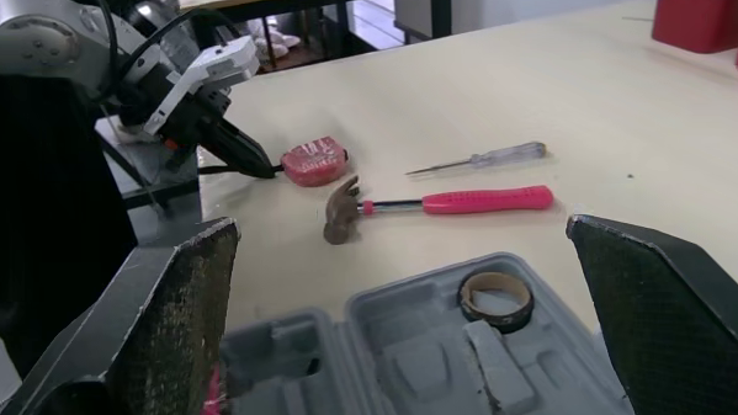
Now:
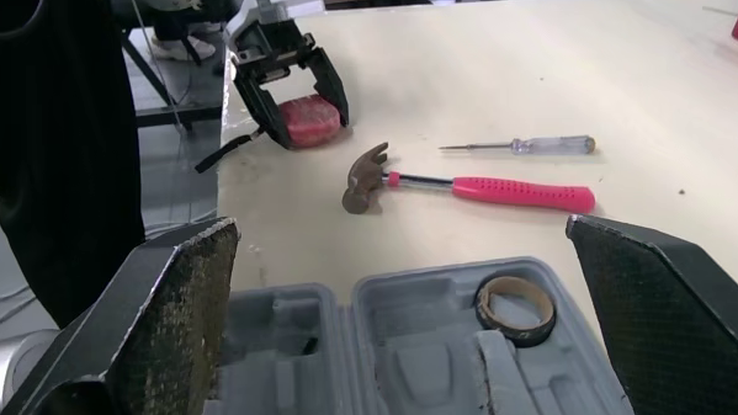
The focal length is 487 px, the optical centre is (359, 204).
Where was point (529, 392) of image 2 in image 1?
[519, 369]
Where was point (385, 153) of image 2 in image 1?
[356, 186]
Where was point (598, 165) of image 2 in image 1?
[551, 166]
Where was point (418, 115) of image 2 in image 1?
[381, 148]
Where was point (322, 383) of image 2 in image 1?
[329, 396]
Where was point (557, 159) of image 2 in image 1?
[514, 166]
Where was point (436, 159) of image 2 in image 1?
[405, 184]
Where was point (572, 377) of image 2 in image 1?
[556, 350]
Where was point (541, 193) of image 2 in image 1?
[503, 197]
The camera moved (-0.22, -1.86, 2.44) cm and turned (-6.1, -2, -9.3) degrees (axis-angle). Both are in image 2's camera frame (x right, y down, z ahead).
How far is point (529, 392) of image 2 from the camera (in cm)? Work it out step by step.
Match in image 1: (519, 369)
Lens distortion: small
Corrected for the turn = (519, 369) rotated by (6.1, 2, 9.3) degrees = (508, 339)
Disparity in y = 339 - 392 = -53 px
Pixels from centre = 339 - 204 = 135 px
Depth = (focal length * move down - pixels from centre * move ahead) / disparity = (487 * (-1.86) - 135 * 2.44) / (-53) = (-905.82 - 329.4) / (-53) = -1235.22 / (-53) = 23.3 cm
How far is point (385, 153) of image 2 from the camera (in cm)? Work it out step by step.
Match in image 1: (356, 186)
Lens distortion: small
Corrected for the turn = (356, 186) rotated by (6.1, 2, 9.3) degrees = (380, 135)
Disparity in y = 135 - 153 = -18 px
Pixels from centre = 135 - 204 = -69 px
Depth = (focal length * move down - pixels from centre * move ahead) / disparity = (487 * (-1.86) - (-69) * 2.44) / (-18) = (-905.82 - (-168.36)) / (-18) = -737.46 / (-18) = 41.0 cm
